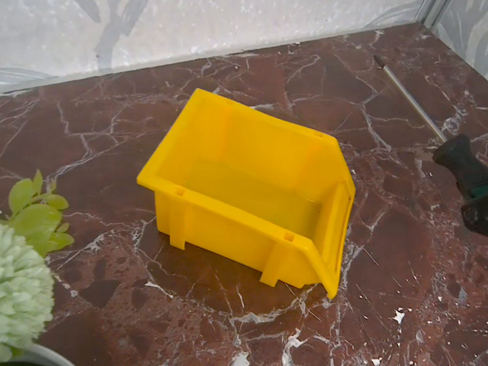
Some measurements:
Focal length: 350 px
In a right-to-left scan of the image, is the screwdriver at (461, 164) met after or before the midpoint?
before

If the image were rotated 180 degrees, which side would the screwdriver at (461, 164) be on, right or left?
left

